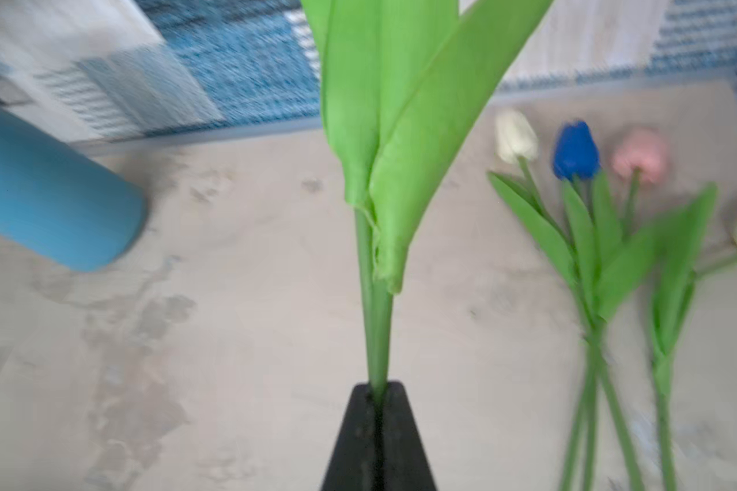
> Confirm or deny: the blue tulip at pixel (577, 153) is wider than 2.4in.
Nope
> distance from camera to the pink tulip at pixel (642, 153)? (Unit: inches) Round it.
11in
